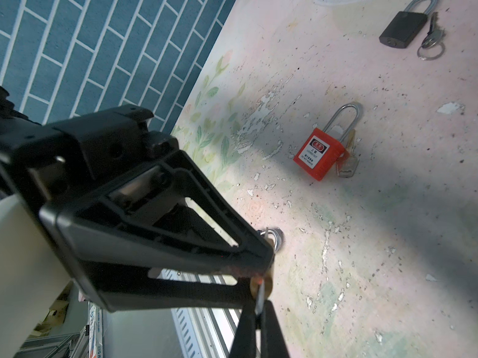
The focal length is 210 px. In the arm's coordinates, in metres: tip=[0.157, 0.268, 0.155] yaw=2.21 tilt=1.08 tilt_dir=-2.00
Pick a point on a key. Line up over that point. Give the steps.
Key: pixel (260, 297)
Spot straight below the gripper: (357, 300)
Error right in the image ≈ 0.006 m, after correcting for the viewing angle (in raw pixels, the point is left of the landing spot)
Error up in the image ≈ 0.006 m
Image right, in the arm's axes = (cos(yaw), sin(yaw)) = (cos(2.21), sin(2.21)) = (-0.597, 0.803)
Image up, in the arm's axes = (-sin(yaw), cos(yaw)) = (-0.803, -0.597)
Move = error right * image right + error up * image up = 0.006 * (-0.597, 0.803) + 0.006 * (-0.803, -0.597) = (-0.008, 0.001) m
Goal = tip + move = (0.157, 0.268) + (-0.008, 0.001) = (0.149, 0.269) m
Length of the move = sqrt((-0.008)^2 + 0.001^2) = 0.008 m
Lined up to begin with (within 0.02 m)? 0.008 < 0.02, so yes
